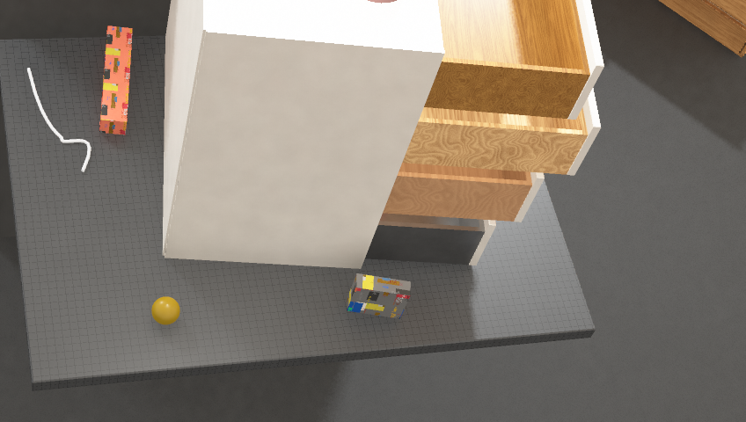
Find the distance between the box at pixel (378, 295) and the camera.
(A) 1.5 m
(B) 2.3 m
B
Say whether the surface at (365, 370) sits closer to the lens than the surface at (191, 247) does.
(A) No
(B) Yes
A
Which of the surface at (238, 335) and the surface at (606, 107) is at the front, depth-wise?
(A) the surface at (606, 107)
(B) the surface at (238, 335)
B
